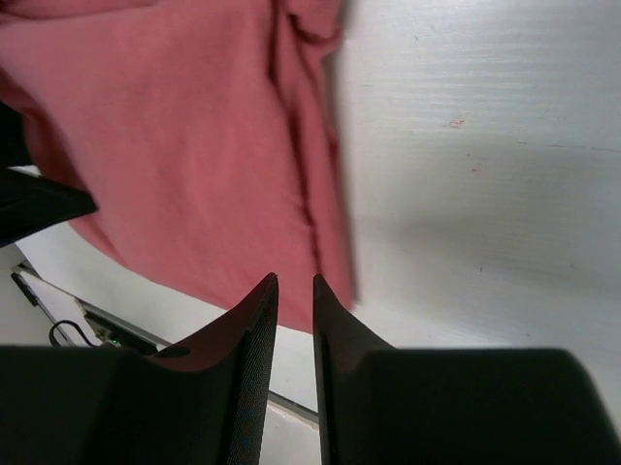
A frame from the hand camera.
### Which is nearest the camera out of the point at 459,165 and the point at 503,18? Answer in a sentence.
That would be the point at 503,18.

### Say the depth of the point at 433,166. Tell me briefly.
About 16.6 centimetres.

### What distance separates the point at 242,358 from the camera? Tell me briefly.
7.3 centimetres.

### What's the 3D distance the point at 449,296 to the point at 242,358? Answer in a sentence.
The distance is about 15.8 centimetres.

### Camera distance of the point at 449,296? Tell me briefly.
Approximately 20.4 centimetres.

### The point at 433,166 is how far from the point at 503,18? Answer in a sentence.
The distance is about 6.0 centimetres.

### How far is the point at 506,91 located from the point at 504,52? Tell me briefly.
Roughly 1.3 centimetres.

